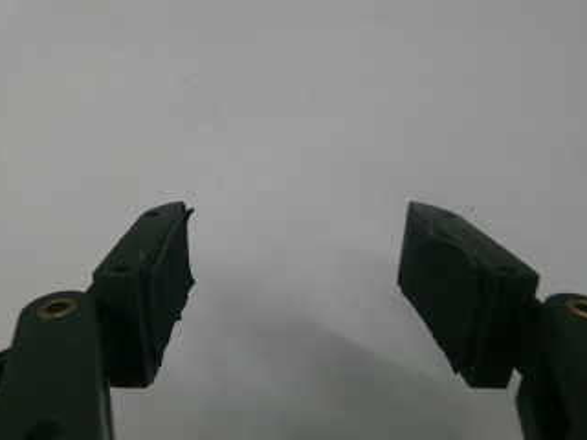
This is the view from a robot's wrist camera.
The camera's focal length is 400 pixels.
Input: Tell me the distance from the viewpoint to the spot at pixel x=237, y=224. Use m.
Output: The camera is 0.162 m from the spot at pixel x=237, y=224.
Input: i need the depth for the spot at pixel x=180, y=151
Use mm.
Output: Looks like 199 mm.
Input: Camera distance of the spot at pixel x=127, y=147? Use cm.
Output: It's about 20.4 cm away.
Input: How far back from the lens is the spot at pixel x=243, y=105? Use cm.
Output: Roughly 22.5 cm.
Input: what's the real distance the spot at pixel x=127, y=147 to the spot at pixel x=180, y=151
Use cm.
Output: Just about 3.0 cm.
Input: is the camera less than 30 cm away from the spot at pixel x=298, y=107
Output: Yes.
